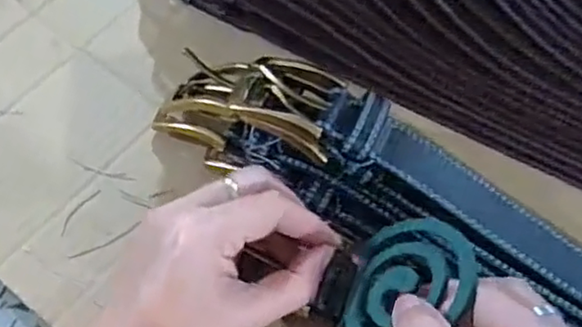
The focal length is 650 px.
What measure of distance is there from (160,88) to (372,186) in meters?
0.152

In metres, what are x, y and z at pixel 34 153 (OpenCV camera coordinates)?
(-0.155, -0.007, 0.371)

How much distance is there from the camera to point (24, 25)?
421mm

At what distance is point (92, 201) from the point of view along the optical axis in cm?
36.8

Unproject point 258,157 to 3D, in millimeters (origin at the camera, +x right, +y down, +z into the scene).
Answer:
(-20, -3, 369)

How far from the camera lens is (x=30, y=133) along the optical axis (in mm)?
379

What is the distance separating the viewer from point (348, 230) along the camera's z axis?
362 millimetres

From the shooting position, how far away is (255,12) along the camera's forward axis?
0.444 m

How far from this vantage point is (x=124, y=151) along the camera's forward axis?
389mm

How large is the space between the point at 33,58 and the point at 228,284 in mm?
222

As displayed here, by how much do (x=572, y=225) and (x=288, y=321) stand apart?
0.285 meters

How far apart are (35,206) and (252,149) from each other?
13.0 centimetres

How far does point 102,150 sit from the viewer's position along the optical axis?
1.265ft

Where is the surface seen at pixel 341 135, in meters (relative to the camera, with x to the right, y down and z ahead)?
(0.024, -0.014, 0.347)

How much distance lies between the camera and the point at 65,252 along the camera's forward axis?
34.5 cm

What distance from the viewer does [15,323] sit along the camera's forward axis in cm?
32.3
